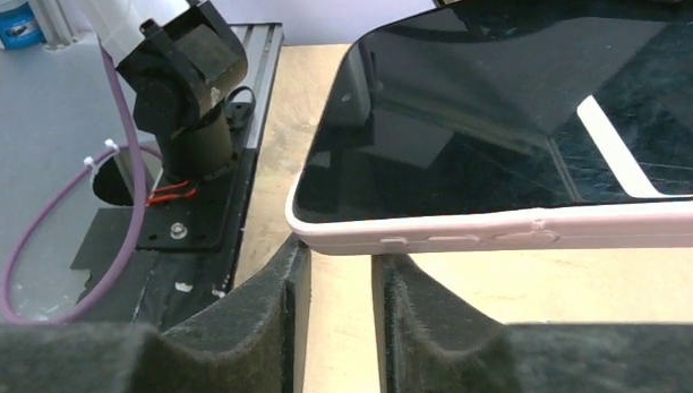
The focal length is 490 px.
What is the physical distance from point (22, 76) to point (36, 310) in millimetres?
371

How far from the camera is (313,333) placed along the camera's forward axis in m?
0.345

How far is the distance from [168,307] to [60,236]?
5.03 inches

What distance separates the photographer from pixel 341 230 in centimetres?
11.0

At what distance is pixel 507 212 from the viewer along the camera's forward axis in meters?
0.087

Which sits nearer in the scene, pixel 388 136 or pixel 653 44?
pixel 653 44

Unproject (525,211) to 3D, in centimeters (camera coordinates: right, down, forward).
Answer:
(3.1, 0.3, 8.5)

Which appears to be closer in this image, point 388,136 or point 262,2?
point 388,136

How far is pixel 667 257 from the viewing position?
14.83 inches

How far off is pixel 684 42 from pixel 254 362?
0.090m

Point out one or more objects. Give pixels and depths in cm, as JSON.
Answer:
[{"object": "phone", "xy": [537, 101], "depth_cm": 9.7}]

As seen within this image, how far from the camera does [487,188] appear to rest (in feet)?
0.302

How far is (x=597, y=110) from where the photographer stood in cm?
8.8

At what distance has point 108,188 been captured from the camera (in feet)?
1.459

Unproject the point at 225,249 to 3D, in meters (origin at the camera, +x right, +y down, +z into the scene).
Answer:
(-0.097, 0.043, 0.396)

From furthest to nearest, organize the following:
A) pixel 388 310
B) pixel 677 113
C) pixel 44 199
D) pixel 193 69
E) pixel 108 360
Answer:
1. pixel 44 199
2. pixel 193 69
3. pixel 388 310
4. pixel 677 113
5. pixel 108 360

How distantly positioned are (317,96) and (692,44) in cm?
48.3

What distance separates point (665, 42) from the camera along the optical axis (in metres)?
0.088
